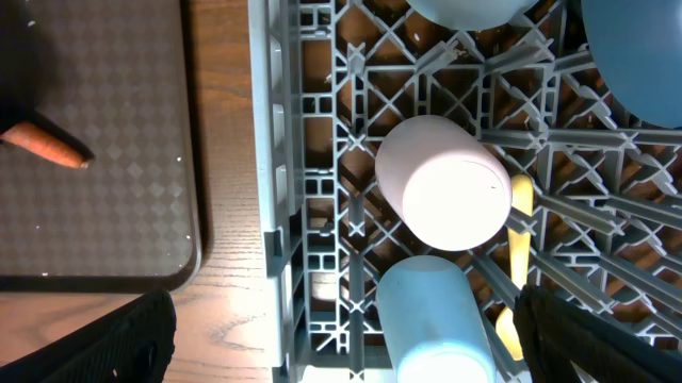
(1) The white-pink cup at [441, 176] less wide than 4 centimetres? True or false?
Solution: False.
(2) From this vantage point, how far off is the white-pink cup at [441, 176]? Use centimeters.
Solution: 17.5 centimetres.
